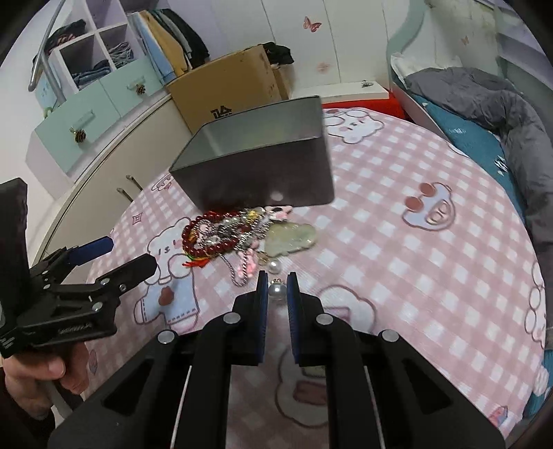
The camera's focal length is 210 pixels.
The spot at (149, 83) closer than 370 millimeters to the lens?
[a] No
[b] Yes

a

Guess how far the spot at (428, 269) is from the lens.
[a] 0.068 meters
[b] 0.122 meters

b

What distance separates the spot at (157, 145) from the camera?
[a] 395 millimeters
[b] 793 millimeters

b

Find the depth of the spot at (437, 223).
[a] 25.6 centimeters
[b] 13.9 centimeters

b

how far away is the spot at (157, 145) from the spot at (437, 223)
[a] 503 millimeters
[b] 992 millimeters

b

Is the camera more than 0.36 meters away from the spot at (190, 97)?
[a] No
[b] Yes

b

